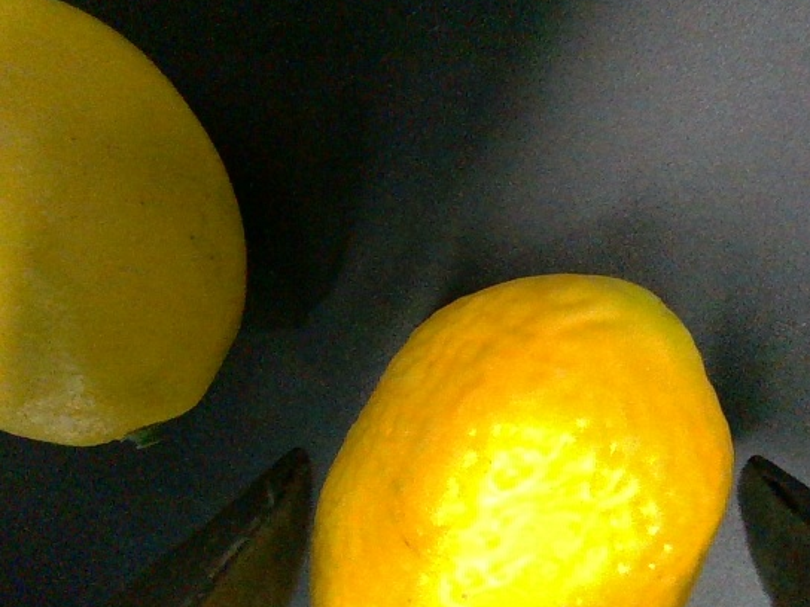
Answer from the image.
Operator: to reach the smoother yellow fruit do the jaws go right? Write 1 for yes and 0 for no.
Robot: 0
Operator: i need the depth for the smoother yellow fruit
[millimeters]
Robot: 82 mm.
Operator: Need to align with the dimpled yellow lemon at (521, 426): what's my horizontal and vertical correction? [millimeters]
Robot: Left 3 mm, up 27 mm.
